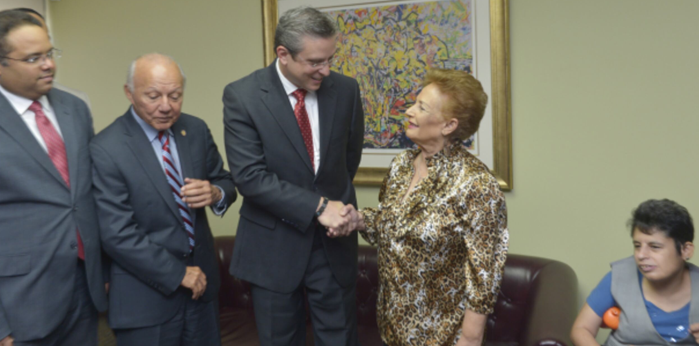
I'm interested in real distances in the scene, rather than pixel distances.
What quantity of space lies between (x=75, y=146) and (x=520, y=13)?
2.47 m

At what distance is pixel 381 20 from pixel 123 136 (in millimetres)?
1933

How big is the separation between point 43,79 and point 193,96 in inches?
85.2

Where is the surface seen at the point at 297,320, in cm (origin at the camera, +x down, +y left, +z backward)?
(65, 23, -251)

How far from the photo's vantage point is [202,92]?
4373mm

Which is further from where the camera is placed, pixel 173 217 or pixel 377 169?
pixel 377 169

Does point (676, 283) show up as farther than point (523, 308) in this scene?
No

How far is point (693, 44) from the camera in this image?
2.97 metres

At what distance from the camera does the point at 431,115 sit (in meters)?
2.06

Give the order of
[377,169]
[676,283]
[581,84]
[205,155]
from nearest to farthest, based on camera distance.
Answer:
1. [676,283]
2. [205,155]
3. [581,84]
4. [377,169]

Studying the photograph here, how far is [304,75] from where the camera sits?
2.34 metres

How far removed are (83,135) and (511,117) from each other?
7.60 feet

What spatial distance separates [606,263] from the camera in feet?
10.9

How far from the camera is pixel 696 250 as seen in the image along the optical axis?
3.12 meters

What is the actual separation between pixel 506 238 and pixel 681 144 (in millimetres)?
1651

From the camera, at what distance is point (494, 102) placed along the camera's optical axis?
3401 mm

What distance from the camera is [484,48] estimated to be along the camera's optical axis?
3.40m

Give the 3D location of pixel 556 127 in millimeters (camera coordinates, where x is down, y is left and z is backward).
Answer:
(-262, -1201, -3332)

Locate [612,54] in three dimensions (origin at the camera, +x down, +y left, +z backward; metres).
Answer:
(-0.65, -1.45, -3.16)

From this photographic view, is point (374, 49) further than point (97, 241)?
Yes

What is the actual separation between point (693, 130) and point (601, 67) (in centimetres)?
57

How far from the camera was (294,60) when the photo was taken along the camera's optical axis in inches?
92.1

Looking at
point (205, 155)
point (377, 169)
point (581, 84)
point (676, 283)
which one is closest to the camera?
point (676, 283)
